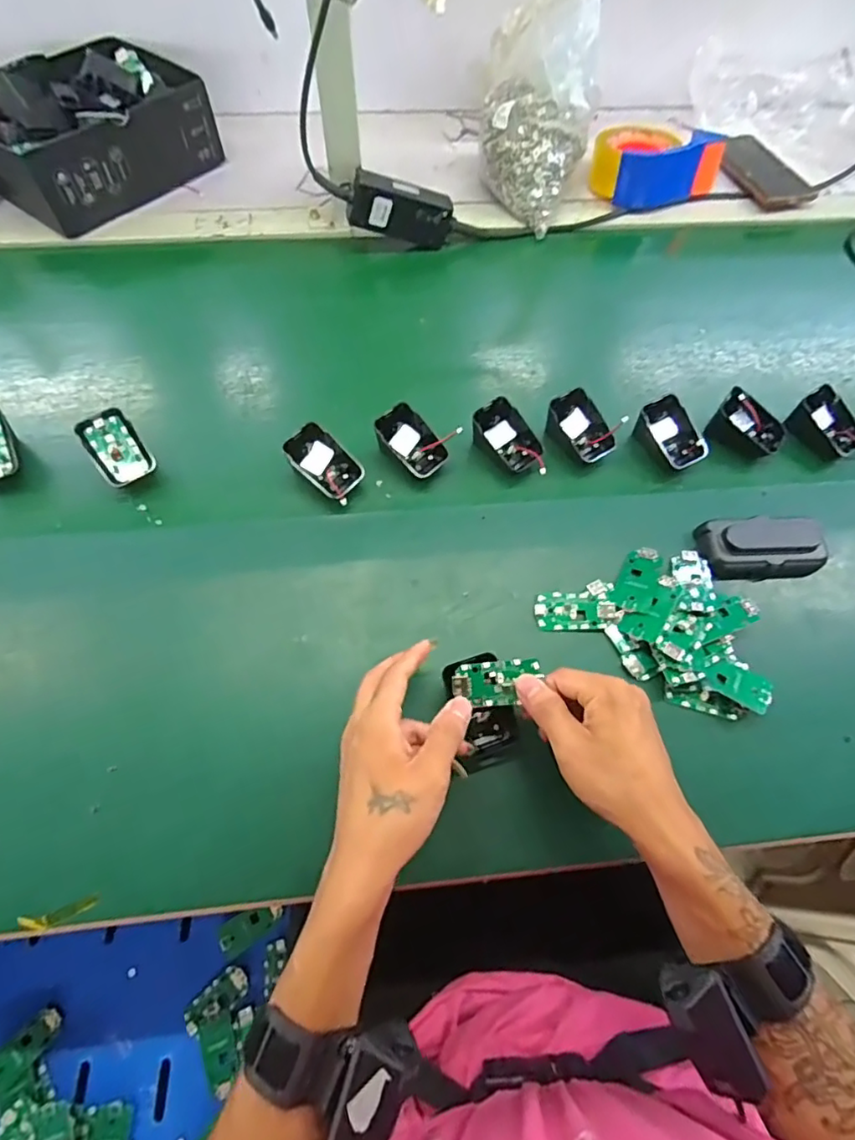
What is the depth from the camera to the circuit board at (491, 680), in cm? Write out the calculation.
Opposite edges: (451, 679), (543, 674)
True size across the line of sight: about 6.6 cm
Apparent size = sqrt((543 - 451)^2 + (679 - 674)^2) = 92 px
Focal length: about 570 px
Depth = focal length * true size / apparent size = 570 * 6.6 / 92 = 40.9 cm
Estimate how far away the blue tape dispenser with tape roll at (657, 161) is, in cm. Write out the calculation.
Opposite edges: (591, 162), (717, 176)
True size across the line of sight: about 16.0 cm
Apparent size = sqrt((717 - 591)^2 + (176 - 162)^2) = 127 px
Depth = focal length * true size / apparent size = 570 * 16.0 / 127 = 71.8 cm
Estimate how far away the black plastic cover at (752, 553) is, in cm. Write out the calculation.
Opposite edges: (695, 550), (825, 542)
True size across the line of sight: about 11.4 cm
Apparent size = sqrt((825 - 695)^2 + (550 - 542)^2) = 130 px
Depth = focal length * true size / apparent size = 570 * 11.4 / 130 = 50.0 cm
